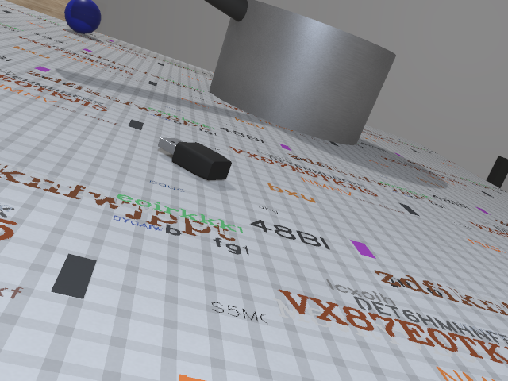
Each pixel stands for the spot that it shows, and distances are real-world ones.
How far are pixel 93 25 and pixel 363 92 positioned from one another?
1.078ft

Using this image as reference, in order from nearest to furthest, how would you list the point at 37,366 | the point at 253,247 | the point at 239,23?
1. the point at 37,366
2. the point at 253,247
3. the point at 239,23

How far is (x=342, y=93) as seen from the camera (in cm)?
46.8

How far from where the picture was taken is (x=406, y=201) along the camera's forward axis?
0.342 m

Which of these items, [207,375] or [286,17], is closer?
[207,375]

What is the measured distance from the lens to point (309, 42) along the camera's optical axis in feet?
1.467

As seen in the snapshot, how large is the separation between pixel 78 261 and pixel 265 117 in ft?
1.171

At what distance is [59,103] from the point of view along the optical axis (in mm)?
268

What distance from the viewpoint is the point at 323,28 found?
1.453ft

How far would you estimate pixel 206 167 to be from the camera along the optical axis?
22.7 centimetres

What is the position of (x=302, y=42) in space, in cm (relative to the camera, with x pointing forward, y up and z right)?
(44.8, 12.8, 4.2)

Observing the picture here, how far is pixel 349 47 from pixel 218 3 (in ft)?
0.404

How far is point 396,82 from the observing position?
138.31 inches

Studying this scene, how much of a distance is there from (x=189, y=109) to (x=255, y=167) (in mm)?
118

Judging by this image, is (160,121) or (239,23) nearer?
(160,121)

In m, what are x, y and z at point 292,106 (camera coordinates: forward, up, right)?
(0.464, 0.075, 0.034)

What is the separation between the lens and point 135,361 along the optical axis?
0.100 metres
